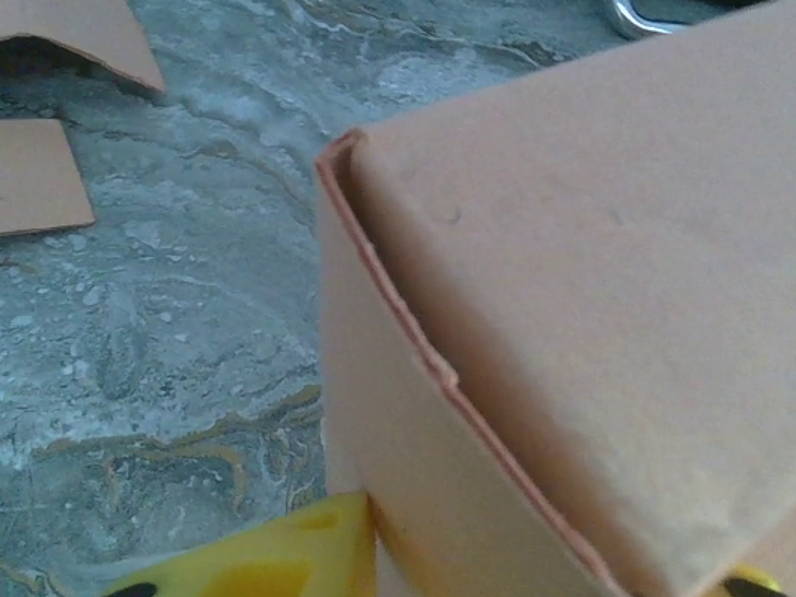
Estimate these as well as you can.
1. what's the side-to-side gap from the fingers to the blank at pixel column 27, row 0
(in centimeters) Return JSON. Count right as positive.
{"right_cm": -10.4}
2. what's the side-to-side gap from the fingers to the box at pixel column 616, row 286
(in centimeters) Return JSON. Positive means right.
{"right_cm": 1.9}
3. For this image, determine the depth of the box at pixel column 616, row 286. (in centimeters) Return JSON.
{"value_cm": 6.4}
